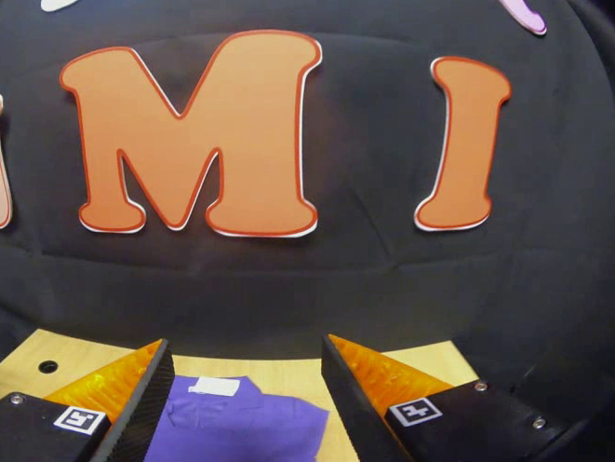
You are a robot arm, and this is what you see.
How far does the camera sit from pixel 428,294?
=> 528 mm
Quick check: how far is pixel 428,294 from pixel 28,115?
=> 776 mm
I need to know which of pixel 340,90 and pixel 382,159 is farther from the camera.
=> Pixel 382,159
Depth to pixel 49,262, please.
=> 397 mm
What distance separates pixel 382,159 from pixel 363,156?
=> 28 mm
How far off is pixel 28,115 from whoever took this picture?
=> 271 mm
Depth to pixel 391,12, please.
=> 286 mm
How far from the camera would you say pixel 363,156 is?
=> 376 mm
